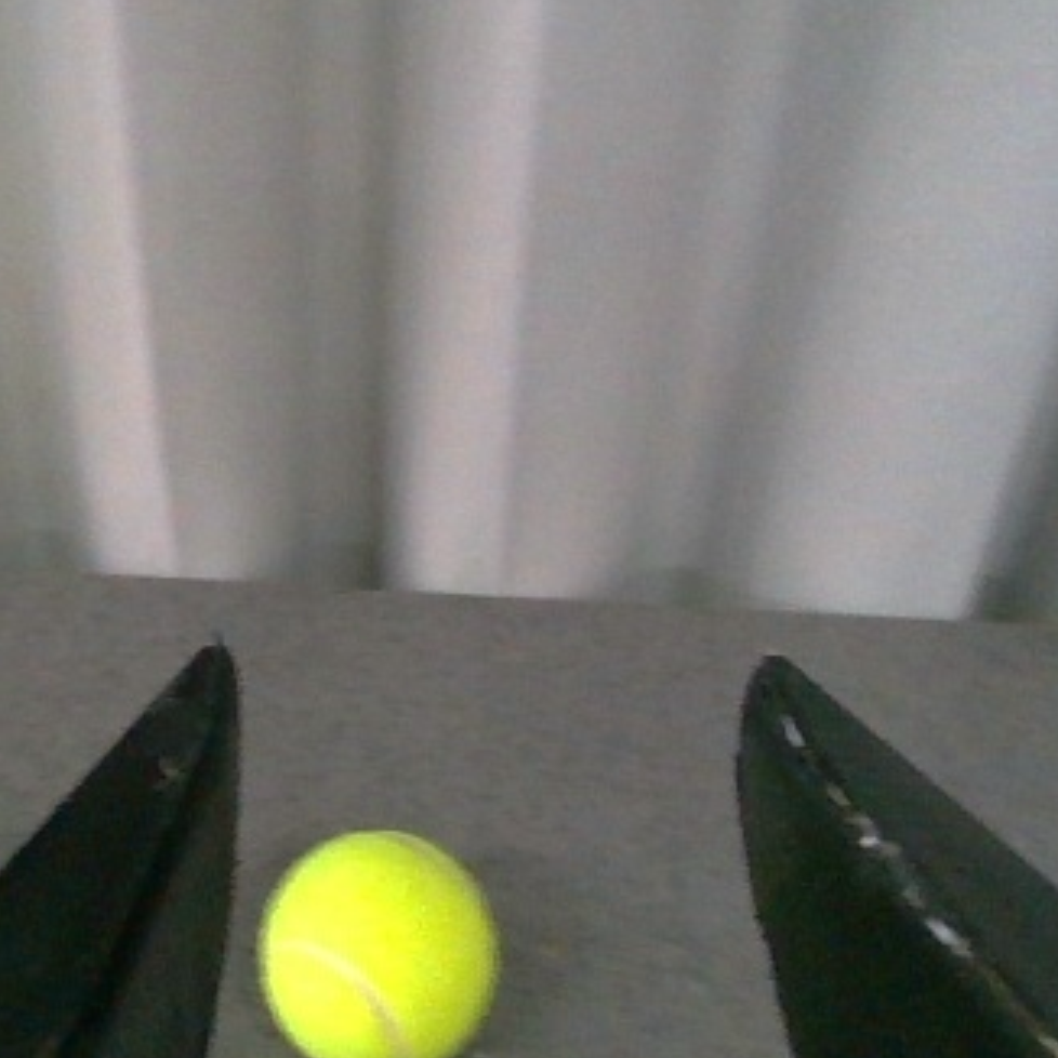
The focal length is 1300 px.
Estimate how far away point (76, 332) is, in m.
0.520
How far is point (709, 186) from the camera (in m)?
0.483
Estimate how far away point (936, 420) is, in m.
0.512
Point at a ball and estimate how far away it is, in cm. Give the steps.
Pixel: (381, 955)
Endpoints: (258, 957), (498, 957)
Apparent size = 498 − 258 = 240 px
Actual size ≈ 6.9 cm
Depth = focal length × actual size ÷ apparent size = 1300 × 6.9 ÷ 240 = 37.4 cm
